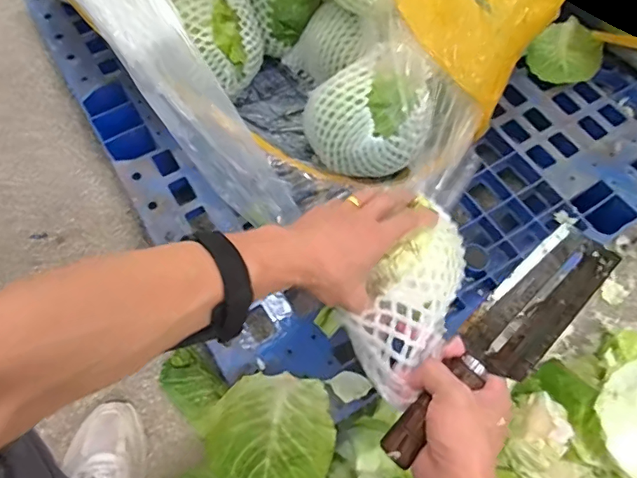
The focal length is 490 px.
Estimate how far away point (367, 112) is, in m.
0.53
